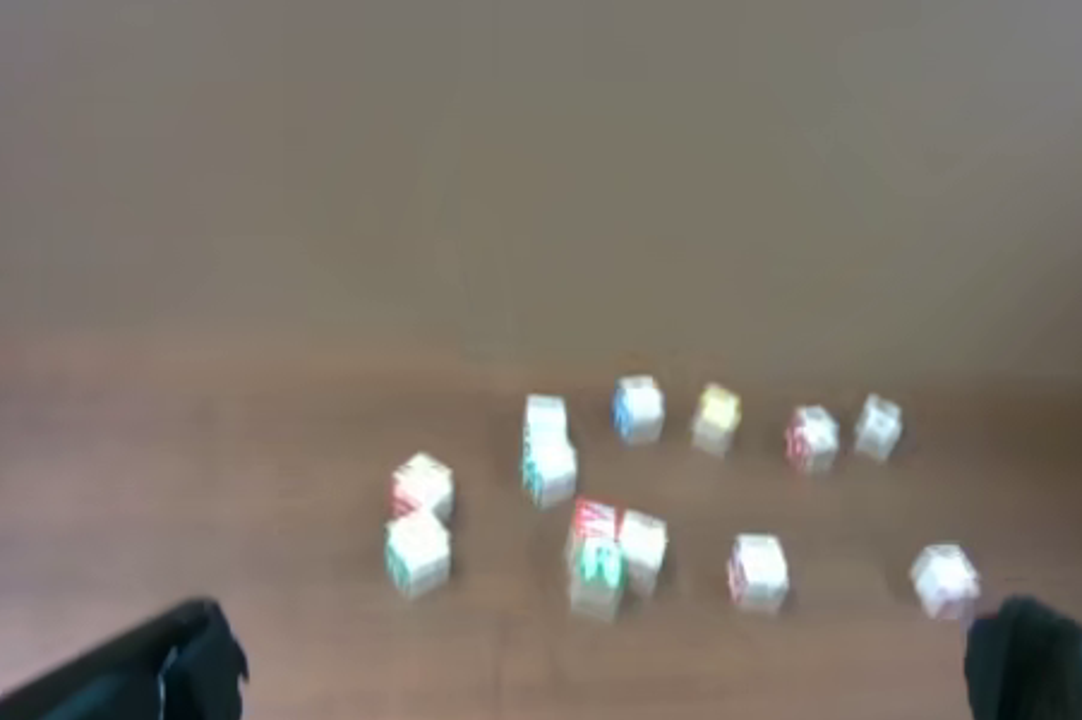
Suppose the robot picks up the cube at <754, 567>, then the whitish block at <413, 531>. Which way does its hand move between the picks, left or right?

left

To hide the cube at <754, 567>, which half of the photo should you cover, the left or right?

right

